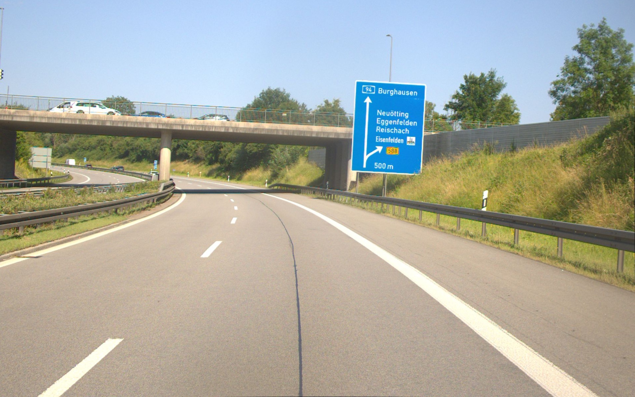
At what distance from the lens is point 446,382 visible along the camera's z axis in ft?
28.2

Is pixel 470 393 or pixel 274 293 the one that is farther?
pixel 274 293

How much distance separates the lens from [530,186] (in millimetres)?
42005

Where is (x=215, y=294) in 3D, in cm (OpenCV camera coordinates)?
(-132, 131, 1502)

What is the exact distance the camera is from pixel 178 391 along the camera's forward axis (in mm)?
8183

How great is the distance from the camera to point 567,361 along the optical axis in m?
9.61

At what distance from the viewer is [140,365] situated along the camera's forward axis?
9393 millimetres

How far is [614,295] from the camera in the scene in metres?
14.9

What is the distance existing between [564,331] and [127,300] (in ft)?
18.8

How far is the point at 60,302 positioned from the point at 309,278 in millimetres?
4538

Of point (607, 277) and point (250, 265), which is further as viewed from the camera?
point (250, 265)

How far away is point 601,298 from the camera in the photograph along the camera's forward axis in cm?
1443

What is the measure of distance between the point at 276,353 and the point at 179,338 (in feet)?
4.29

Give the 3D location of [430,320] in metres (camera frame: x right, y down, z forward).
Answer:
(1.24, 1.35, 12.26)

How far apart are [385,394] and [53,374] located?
270cm

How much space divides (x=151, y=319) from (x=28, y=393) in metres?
4.32

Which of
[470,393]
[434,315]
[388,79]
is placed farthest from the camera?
[388,79]

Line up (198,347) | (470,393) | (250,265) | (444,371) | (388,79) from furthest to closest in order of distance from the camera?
(388,79) → (250,265) → (198,347) → (444,371) → (470,393)

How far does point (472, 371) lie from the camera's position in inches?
356

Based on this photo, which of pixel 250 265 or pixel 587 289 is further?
pixel 250 265

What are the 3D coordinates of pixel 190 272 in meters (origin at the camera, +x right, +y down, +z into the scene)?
(-2.03, 1.26, 18.45)

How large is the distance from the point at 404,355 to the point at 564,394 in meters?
1.97

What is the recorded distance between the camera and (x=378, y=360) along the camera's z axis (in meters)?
9.57
